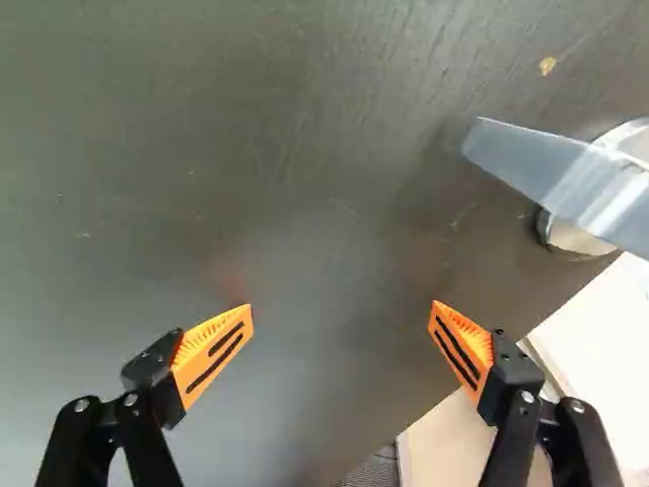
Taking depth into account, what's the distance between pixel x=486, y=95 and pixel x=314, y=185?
About 10.4 cm.

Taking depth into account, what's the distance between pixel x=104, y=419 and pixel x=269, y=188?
About 12.7 cm.

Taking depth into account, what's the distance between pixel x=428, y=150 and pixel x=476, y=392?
About 13.4 cm.

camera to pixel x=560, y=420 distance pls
About 9.8 cm.

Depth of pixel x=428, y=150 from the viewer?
Roughly 14.1 cm.

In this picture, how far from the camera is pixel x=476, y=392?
12.5 cm, roughly.

